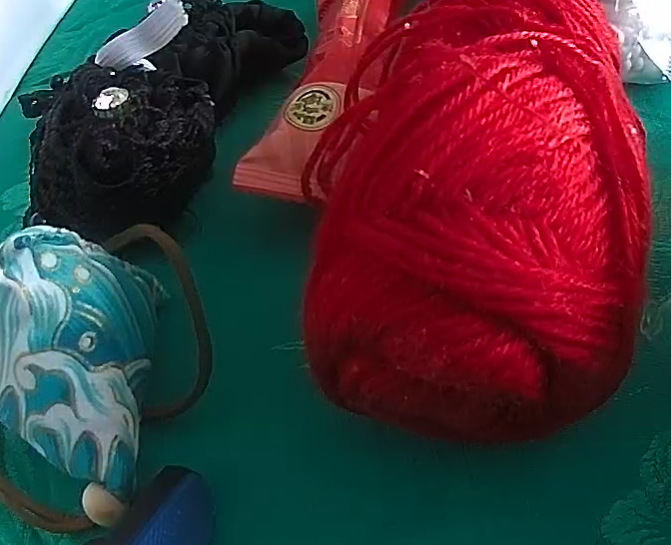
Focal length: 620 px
Find which of the surface at 439,157 and the surface at 217,489 lies farther from the camera. Answer: The surface at 217,489.
How far off is the surface at 418,511 from whoever took this picture? Answer: 106mm.
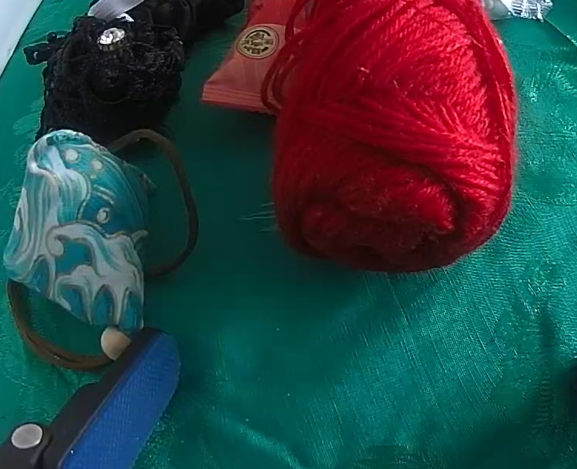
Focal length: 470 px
Find which of the surface at 325,177 and the surface at 151,288 lies farther from the camera. Answer: The surface at 151,288.
How far off is the surface at 137,78 from whoever took this picture? Answer: 127mm.
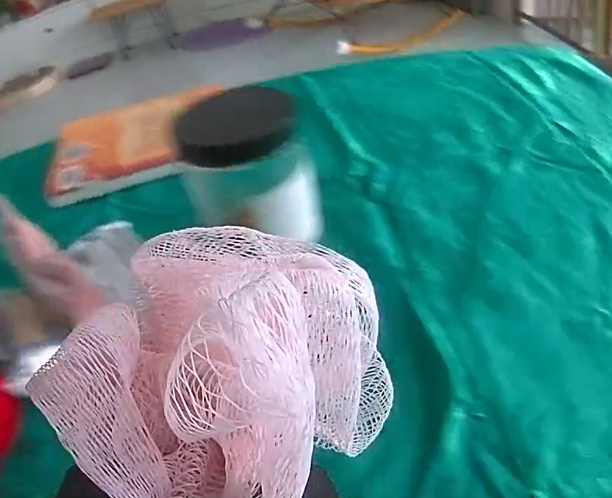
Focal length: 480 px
Find which of the surface at 508,56 and the surface at 93,73 lies farther from the camera. Answer: The surface at 93,73.
How far off is the surface at 12,104 from whoever took this picture? Answer: 2208mm.
